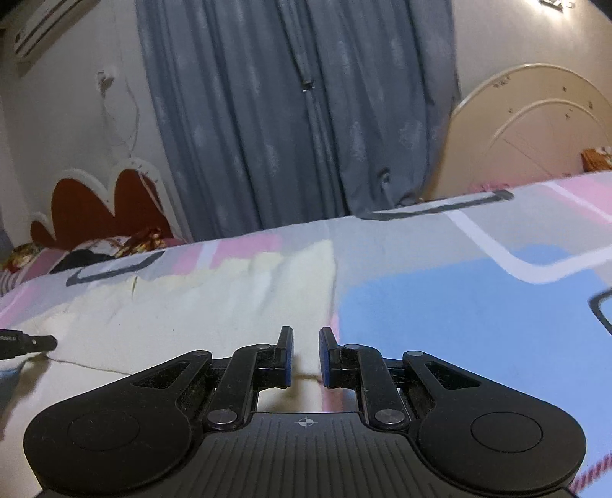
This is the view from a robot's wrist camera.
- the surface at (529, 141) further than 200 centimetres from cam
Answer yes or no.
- No
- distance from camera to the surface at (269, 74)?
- About 94.1 centimetres.
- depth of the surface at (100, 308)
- It's about 30.5 centimetres away.
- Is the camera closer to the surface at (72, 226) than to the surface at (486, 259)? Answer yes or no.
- No
